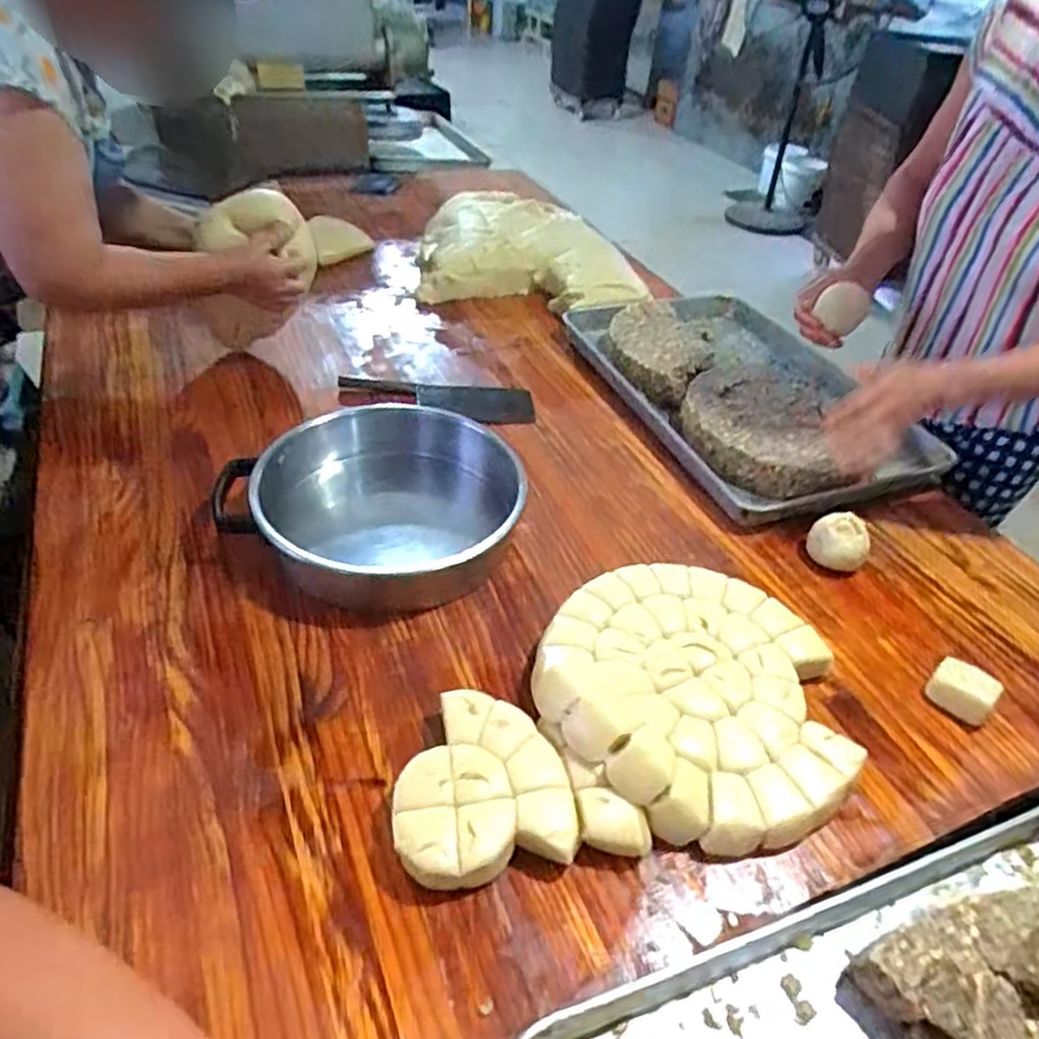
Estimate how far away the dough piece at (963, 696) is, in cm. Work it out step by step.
Edges: (932, 672), (994, 711)
Physical span ≈ 7.7 cm
Span in pixels = sqrt((994 - 932)^2 + (711 - 672)^2) = 73 px
Focal length ≈ 730 px
Depth = focal length * physical span / span in pixels = 730 * 7.7 / 73 = 77.0 cm
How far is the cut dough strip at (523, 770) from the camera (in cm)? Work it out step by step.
Edges: (449, 690), (570, 864)
Physical span ≈ 19.6 cm
Span in pixels = sqrt((570 - 449)^2 + (864 - 690)^2) = 212 px
Depth = focal length * physical span / span in pixels = 730 * 19.6 / 212 = 67.5 cm
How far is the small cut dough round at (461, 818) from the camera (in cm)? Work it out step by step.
Edges: (453, 744), (453, 891)
Physical span ≈ 12.7 cm
Span in pixels = 891 - 744 = 147 px
Depth = focal length * physical span / span in pixels = 730 * 12.7 / 147 = 63.1 cm
